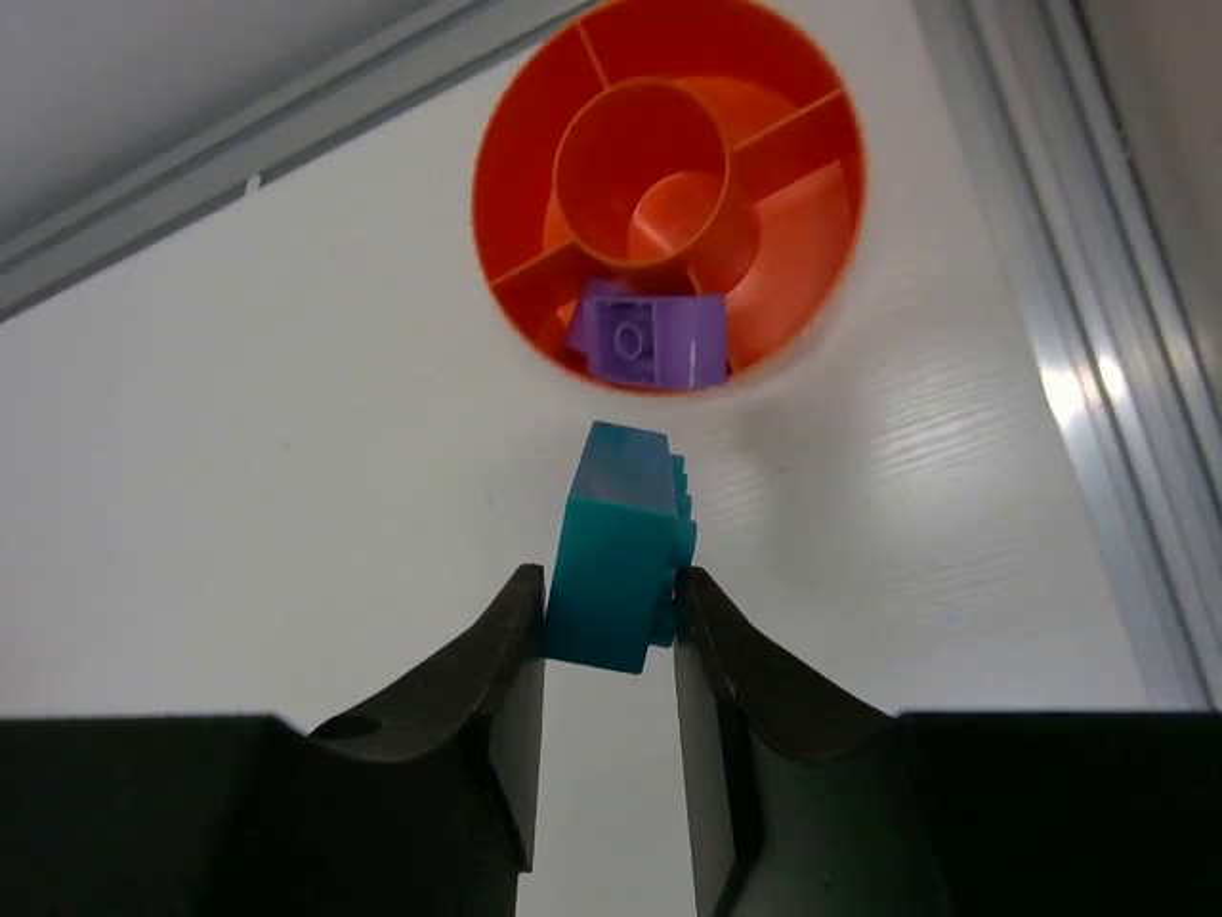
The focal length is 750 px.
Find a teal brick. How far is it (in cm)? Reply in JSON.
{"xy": [615, 545], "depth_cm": 12.9}
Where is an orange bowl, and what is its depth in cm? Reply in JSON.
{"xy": [814, 230], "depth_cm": 31.8}
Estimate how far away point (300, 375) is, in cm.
43.0
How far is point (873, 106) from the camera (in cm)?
34.0
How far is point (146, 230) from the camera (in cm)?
46.8
